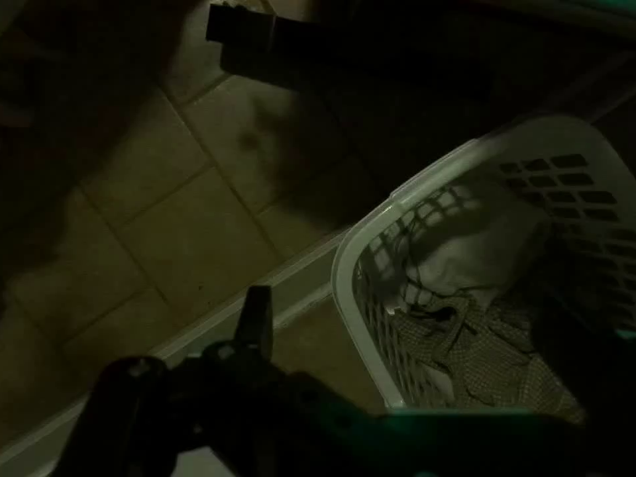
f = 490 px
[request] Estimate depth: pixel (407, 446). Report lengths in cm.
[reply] 7.8 cm
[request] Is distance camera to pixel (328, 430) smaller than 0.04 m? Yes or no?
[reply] no
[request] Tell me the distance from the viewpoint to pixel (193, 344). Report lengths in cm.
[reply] 81.5 cm
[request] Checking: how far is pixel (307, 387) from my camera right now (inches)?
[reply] 3.8 in
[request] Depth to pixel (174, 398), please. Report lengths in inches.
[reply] 4.3 in
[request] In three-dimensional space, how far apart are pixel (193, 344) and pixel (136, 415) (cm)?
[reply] 75.7 cm
